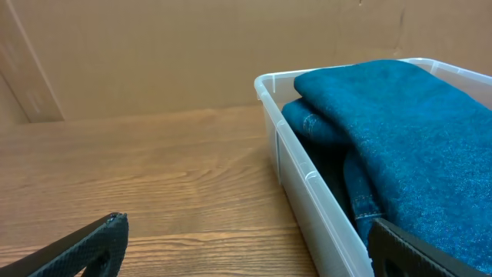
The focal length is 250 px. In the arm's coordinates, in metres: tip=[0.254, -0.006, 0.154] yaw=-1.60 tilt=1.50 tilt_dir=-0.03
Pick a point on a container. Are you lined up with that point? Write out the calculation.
Container: pixel (325, 211)
Where the gripper would land if lowered vertically: below the image
Gap right in the image ≈ 0.048 m
Gap up in the image ≈ 0.045 m
Image right, in the arm's axes = (cos(yaw), sin(yaw)) = (cos(-1.60), sin(-1.60)) = (-0.029, -1.000)
Image up, in the arm's axes = (-sin(yaw), cos(yaw)) = (1.000, -0.029)
Move = gap right × image right + gap up × image up = 0.048 × (-0.029, -1.000) + 0.045 × (1.000, -0.029) = (0.044, -0.049) m
Goal = tip + move = (0.254, -0.006) + (0.044, -0.049) = (0.298, -0.055) m
Distance to move = √(0.044² + (-0.049)²) = 0.066 m
Lined up (within 0.02 m)? 0.066 ≥ 0.02, so no
